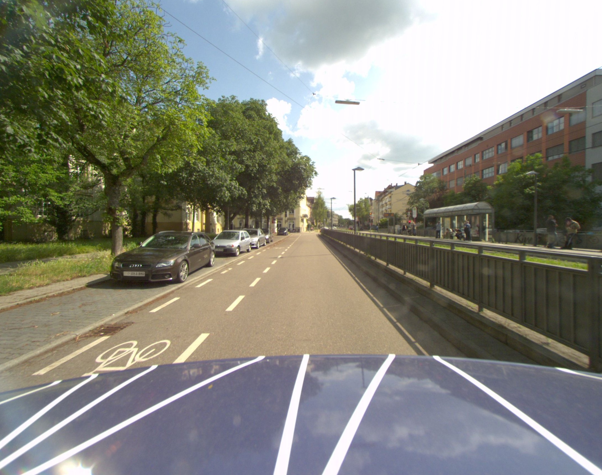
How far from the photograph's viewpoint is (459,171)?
212 ft

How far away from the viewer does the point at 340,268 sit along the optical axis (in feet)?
32.9

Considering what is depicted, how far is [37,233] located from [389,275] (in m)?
33.2

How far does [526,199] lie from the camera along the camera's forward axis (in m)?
27.9

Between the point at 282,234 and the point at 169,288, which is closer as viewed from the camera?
the point at 169,288

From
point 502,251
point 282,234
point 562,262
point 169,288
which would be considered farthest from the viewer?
point 282,234

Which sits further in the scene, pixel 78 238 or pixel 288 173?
pixel 78 238

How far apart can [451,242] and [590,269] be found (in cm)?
1094

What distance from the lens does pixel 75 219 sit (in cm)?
2915

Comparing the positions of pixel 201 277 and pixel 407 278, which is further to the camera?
pixel 201 277

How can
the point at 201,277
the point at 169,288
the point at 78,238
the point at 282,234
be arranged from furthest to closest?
the point at 282,234 → the point at 78,238 → the point at 201,277 → the point at 169,288

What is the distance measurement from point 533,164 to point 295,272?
37161 mm

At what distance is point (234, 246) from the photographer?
1296cm

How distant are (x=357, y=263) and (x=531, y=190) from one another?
3027cm

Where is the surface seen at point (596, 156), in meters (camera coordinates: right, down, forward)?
(40.33, -11.00, 33.07)

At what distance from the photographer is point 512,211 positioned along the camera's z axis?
99.1 ft

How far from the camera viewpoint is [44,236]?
25823mm

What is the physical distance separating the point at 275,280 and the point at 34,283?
6.28 metres

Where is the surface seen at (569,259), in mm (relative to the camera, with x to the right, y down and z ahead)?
(11796, 954, 10853)

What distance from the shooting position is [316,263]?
38.5 ft

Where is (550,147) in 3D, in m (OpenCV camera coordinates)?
(40.69, -14.60, 39.71)

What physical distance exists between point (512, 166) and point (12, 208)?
49.3 metres

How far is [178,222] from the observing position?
4006 centimetres
